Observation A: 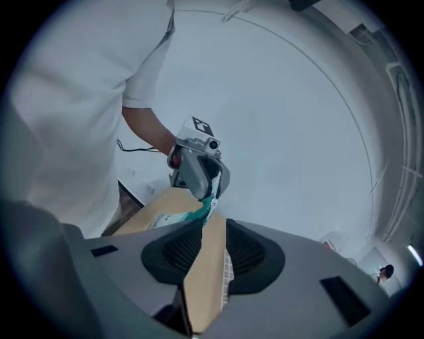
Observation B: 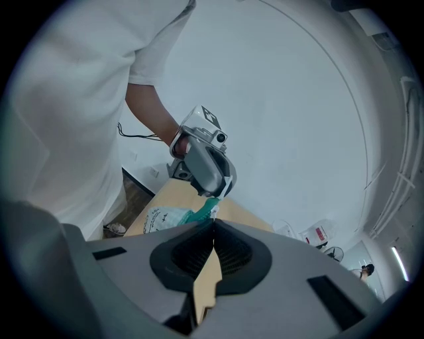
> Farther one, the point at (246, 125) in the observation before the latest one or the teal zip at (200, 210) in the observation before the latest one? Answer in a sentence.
The point at (246, 125) in the observation before the latest one is the farther one.
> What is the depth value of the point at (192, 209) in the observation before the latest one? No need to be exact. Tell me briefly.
56 cm from the camera.
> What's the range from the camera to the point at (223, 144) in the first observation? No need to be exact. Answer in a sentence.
The depth is 68 cm.
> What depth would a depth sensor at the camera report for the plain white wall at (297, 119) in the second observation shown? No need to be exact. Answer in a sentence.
That's 53 cm.
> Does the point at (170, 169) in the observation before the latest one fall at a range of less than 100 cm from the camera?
Yes
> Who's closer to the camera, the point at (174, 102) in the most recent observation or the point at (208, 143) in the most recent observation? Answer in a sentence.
The point at (208, 143) in the most recent observation is in front.
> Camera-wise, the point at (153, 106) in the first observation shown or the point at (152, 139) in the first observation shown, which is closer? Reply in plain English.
The point at (152, 139) in the first observation shown, by the look of it.
